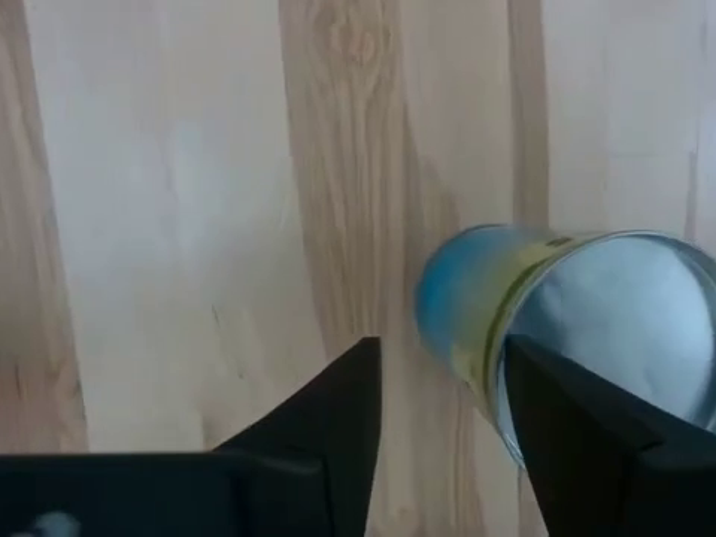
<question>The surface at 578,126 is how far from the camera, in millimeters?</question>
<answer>203mm</answer>
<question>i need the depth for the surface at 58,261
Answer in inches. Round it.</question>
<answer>8in</answer>
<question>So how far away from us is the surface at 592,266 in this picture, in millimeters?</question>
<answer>107mm</answer>
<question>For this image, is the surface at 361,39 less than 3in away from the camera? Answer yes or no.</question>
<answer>no</answer>
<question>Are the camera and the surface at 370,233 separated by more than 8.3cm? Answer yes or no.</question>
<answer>yes</answer>
